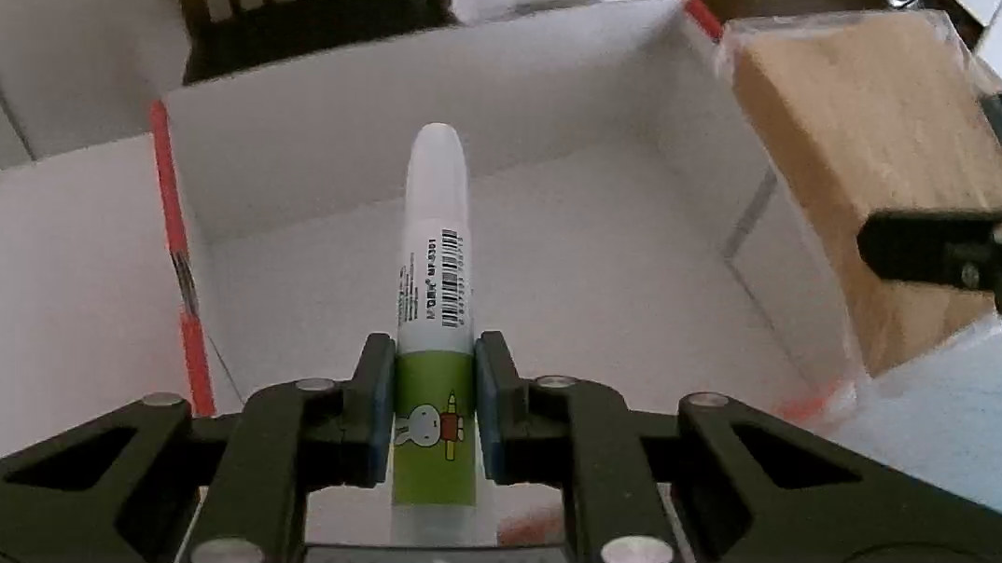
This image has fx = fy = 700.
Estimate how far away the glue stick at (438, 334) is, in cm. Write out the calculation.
True span ≈ 1.6 cm
Opposite edges: (397, 335), (472, 334)
Span in pixels = √((472 − 397)² + (335 − 334)²) = 75 px
Depth = focal length × true span / span in pixels = 700 × 1.6 / 75 = 14.9 cm
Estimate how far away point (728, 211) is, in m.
0.361
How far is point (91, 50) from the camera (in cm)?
104.6
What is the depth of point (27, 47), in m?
0.992
